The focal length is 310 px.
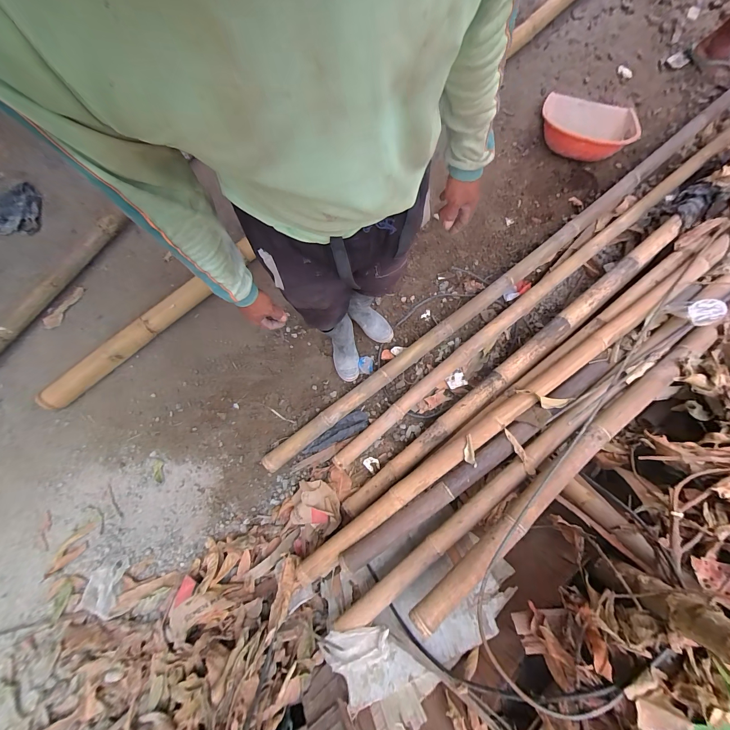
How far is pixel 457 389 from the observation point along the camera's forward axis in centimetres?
129.8

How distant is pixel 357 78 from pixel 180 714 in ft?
4.87

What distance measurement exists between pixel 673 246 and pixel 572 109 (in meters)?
0.89

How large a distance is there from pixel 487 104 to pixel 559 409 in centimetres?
89.6

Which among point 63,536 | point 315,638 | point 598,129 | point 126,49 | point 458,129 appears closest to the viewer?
point 126,49

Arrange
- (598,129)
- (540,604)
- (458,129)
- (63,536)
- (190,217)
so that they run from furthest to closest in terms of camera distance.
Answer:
(598,129), (63,536), (540,604), (458,129), (190,217)

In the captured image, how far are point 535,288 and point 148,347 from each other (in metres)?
1.66

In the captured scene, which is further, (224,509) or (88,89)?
(224,509)

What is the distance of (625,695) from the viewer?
1.915 feet

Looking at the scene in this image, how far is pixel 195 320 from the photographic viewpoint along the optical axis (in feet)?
4.55

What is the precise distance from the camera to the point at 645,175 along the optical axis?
150.8 cm

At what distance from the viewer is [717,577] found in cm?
65.3

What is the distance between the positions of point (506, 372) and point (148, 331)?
1.43m

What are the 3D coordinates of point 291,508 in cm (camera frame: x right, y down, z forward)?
(-27.9, 54.3, 118.9)

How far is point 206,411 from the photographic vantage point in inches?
51.16

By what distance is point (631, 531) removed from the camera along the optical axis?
79.6cm

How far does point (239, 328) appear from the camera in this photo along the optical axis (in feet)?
4.51

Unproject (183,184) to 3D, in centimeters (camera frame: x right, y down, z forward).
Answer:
(-23.0, -22.9, 39.7)

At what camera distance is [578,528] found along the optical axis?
0.81m

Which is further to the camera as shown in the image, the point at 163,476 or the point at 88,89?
the point at 163,476

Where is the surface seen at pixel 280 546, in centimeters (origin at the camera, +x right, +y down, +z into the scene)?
(-29.8, 63.9, 110.4)

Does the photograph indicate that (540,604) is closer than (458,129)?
No

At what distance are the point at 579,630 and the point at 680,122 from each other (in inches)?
89.23
